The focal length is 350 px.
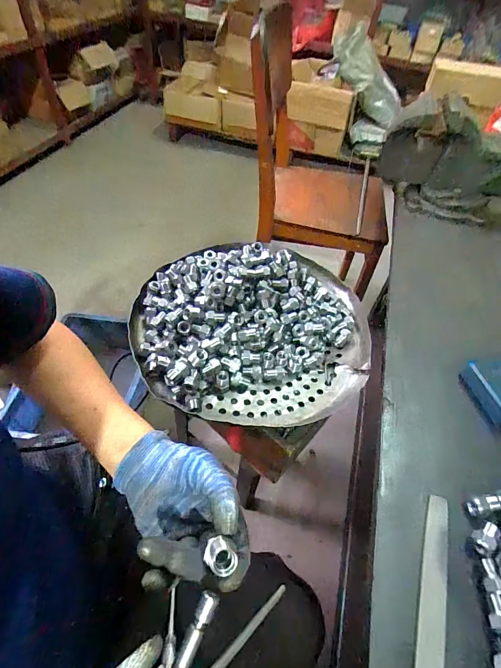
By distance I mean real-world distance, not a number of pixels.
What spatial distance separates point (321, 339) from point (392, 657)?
392 millimetres

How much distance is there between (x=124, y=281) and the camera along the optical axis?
4.943ft

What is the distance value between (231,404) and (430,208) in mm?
677

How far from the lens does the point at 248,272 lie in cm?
57.5

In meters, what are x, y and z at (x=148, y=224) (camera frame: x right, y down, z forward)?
(-0.475, -0.510, 1.617)

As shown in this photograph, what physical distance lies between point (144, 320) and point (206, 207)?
1002 mm

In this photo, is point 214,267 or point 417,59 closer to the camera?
point 214,267

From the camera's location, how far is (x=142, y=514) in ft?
0.921

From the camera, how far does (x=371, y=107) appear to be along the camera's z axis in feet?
7.059

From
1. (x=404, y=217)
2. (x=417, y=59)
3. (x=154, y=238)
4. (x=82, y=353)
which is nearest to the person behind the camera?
(x=82, y=353)

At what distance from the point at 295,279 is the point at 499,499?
0.411m

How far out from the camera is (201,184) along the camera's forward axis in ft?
4.638

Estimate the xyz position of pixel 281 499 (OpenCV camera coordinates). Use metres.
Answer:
(0.089, 0.474, 0.994)

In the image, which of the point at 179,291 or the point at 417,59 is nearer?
the point at 179,291

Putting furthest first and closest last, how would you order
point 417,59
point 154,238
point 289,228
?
point 417,59
point 154,238
point 289,228

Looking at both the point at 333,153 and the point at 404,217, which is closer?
the point at 404,217

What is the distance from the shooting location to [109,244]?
164.1 centimetres

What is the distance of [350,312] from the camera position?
608mm

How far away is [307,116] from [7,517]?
2479 millimetres

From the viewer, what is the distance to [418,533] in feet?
1.233

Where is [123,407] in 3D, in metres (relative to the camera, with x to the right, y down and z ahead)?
(-0.123, 0.071, 0.337)

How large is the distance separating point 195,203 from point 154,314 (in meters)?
1.029

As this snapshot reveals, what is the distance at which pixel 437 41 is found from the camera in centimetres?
198.3
